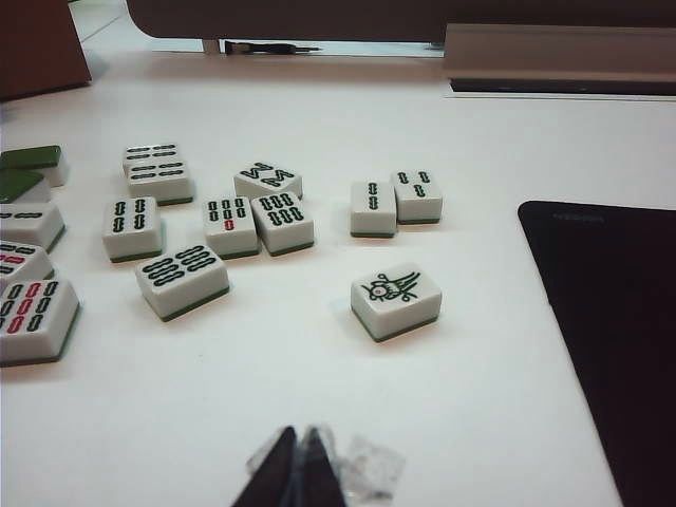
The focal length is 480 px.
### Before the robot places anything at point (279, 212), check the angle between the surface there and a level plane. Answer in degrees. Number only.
0

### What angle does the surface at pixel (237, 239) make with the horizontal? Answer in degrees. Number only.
85

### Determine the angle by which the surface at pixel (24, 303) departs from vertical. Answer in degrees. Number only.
90

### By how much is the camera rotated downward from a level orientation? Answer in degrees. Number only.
38

